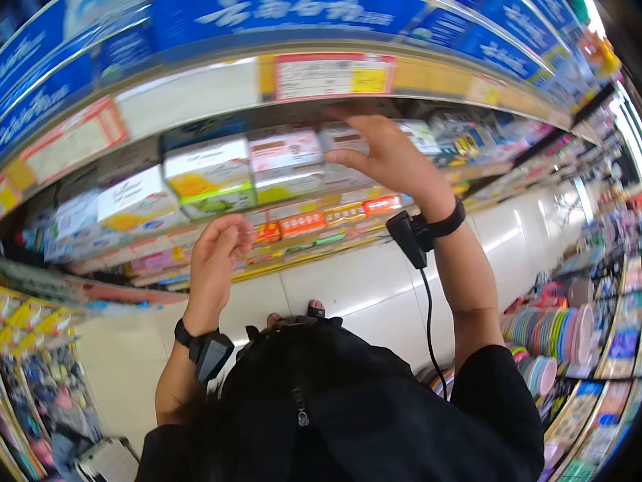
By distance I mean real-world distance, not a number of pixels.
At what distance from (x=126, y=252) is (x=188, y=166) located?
0.234 meters

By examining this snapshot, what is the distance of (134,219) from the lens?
25.6cm

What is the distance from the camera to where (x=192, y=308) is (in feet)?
0.877

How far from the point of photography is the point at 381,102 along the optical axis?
393 mm

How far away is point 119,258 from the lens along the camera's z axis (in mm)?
328

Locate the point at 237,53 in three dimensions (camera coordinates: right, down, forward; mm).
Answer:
(-49, -115, 112)

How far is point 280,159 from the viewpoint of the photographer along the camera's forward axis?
291mm

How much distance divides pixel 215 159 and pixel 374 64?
18.9 cm

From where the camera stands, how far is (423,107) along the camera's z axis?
34.7 cm

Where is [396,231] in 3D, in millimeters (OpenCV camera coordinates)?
(90, -11, 285)

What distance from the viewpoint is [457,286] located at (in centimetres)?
29.6

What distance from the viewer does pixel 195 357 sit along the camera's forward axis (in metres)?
0.257

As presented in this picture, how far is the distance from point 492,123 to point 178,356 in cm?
68.8

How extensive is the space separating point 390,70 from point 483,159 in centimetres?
46.8

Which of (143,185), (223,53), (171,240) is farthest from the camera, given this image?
(171,240)

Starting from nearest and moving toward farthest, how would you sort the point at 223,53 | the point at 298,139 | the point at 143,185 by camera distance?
the point at 223,53
the point at 143,185
the point at 298,139

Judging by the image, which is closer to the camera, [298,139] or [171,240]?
[298,139]

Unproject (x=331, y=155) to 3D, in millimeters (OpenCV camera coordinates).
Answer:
(13, -97, 270)

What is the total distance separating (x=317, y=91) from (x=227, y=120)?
160 mm

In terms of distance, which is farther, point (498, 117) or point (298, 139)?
point (498, 117)

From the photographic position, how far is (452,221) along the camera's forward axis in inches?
10.19

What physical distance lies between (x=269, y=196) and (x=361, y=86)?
8.97 inches
